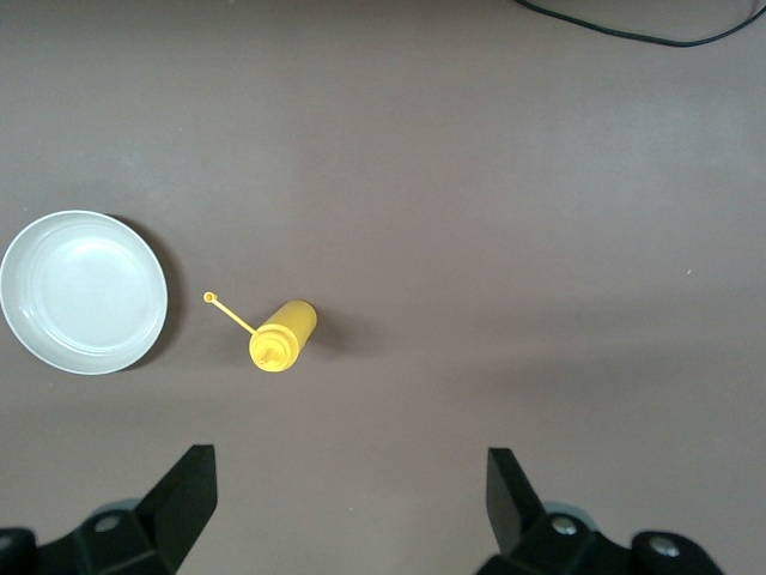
How far to the side of the end effector does the yellow bottle lie? Left 87 millimetres
Would moving the gripper 600 millimetres in its pointing direction leave it still before the yellow bottle? Write 1 for yes and 0 for no. 0
